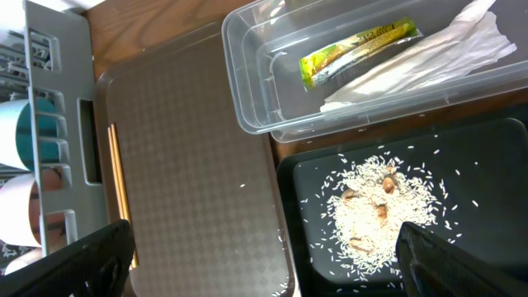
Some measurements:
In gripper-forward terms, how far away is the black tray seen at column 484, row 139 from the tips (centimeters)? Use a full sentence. The gripper's remaining advance to be level with the black tray seen at column 484, row 139 is 18.6 cm.
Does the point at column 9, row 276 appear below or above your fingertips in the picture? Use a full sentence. The point at column 9, row 276 appears below the fingertips in the picture.
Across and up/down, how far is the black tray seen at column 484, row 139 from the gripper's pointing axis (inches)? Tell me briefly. You'd move 9.2 in right and 1.5 in down.
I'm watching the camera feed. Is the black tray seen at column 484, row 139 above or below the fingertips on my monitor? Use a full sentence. The black tray seen at column 484, row 139 appears above the fingertips in the photo.
